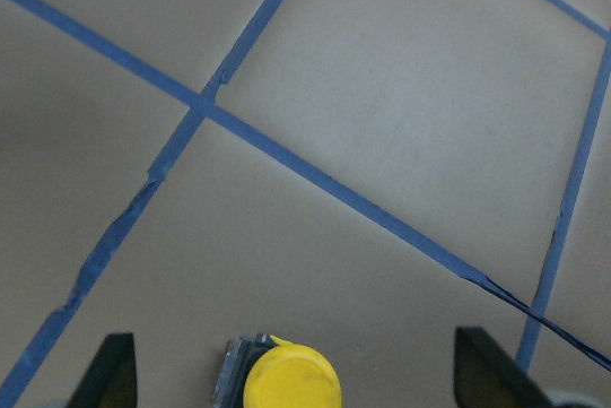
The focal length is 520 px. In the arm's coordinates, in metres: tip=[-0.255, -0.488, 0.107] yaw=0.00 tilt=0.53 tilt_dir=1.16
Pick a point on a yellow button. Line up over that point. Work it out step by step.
Yellow button: at (293, 384)
Spot straight below the gripper: (230, 353)
Offset right in the picture ~ 0.015 m
Offset up in the picture ~ -0.013 m
Picture right, in the arm's axes = (cos(yaw), sin(yaw)) = (cos(0.00), sin(0.00)) = (1.000, 0.000)
Picture up, in the arm's axes = (-sin(yaw), cos(yaw)) = (0.000, 1.000)
Move = offset right * picture right + offset up * picture up = 0.015 * (1.000, 0.000) + (-0.013) * (0.000, 1.000) = (0.015, -0.013) m
New position = tip + move = (-0.255, -0.488) + (0.015, -0.013) = (-0.240, -0.501) m
Distance to move = sqrt(0.015**2 + (-0.013)**2) = 0.01985 m
Lined up before the move (within 0.02 m)? 0.01985 < 0.02, so yes
